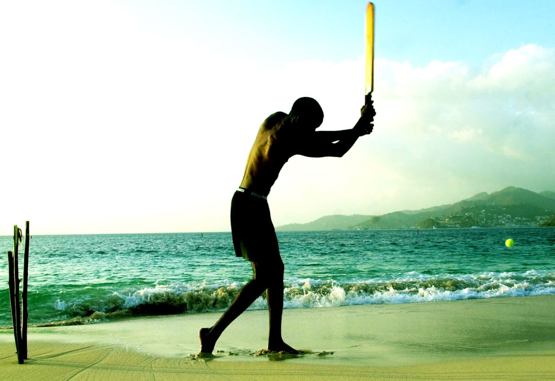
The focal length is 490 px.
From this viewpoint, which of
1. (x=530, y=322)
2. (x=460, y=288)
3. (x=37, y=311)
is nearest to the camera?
(x=530, y=322)

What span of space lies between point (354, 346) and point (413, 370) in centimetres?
116

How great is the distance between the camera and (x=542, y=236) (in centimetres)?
5716

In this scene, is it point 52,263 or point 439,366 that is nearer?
point 439,366

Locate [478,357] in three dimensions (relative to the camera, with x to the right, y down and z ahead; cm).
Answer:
(153, 127, 374)

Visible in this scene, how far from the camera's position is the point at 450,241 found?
1898 inches

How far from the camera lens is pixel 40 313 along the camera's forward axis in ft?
27.4

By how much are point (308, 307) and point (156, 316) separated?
250 centimetres

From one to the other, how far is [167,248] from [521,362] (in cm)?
3719

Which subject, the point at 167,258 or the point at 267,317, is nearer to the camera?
the point at 267,317

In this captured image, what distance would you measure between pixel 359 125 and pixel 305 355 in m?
1.78

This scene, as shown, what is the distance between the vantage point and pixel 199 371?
3262 mm

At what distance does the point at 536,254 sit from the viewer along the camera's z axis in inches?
1048

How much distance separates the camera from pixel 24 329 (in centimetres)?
367

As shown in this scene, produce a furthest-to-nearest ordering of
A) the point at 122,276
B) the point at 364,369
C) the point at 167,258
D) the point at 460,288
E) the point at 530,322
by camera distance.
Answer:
the point at 167,258 → the point at 122,276 → the point at 460,288 → the point at 530,322 → the point at 364,369

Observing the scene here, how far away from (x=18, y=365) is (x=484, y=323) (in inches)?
188

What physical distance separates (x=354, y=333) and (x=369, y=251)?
2660cm

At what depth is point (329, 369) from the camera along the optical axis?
3230 mm

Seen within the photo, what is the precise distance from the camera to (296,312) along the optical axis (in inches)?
285

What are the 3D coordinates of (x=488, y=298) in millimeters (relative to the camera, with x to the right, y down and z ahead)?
(3731, 1917, 8664)

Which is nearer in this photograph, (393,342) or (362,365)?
(362,365)

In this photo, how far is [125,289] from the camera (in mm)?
10141

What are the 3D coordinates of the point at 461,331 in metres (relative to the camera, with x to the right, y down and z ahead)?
(1.92, 1.48, 5.11)
